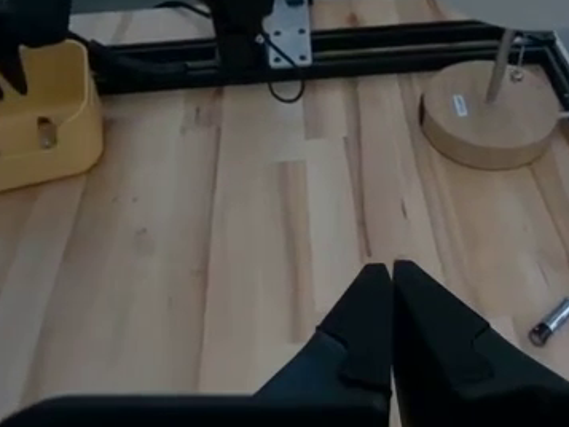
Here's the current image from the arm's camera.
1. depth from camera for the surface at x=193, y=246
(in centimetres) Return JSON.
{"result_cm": 49.1}
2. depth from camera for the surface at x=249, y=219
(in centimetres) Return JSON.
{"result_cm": 50.2}
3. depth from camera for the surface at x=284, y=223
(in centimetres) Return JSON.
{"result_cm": 49.6}
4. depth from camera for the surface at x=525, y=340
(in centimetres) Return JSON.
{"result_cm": 40.1}
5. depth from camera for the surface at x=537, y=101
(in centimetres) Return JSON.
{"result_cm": 51.7}
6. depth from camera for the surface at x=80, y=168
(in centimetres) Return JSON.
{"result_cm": 54.8}
